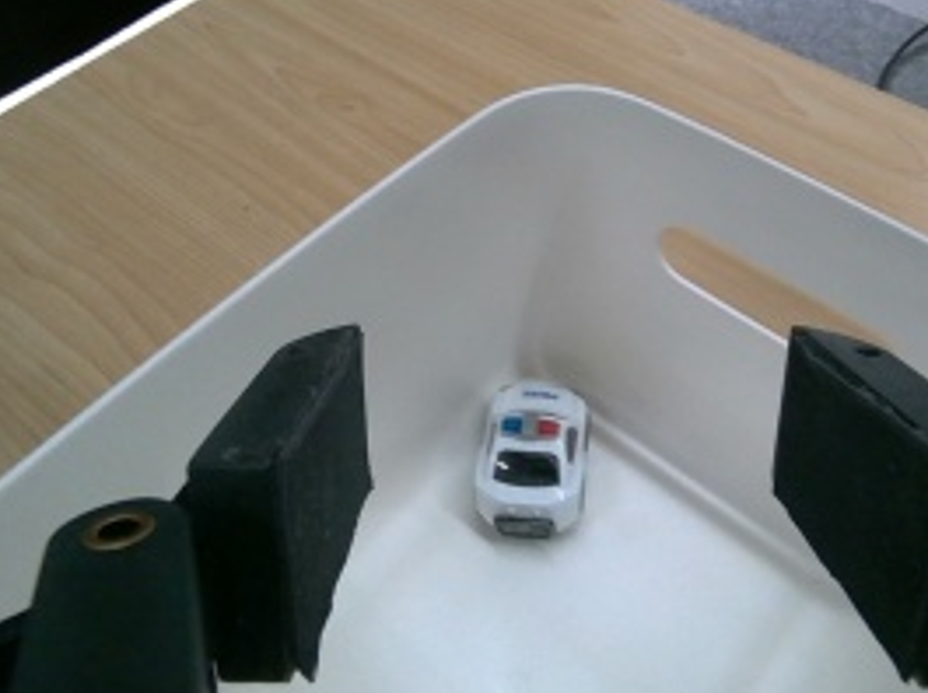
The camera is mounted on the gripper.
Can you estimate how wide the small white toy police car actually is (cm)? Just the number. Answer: 3.8
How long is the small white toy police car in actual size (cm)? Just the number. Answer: 5.9
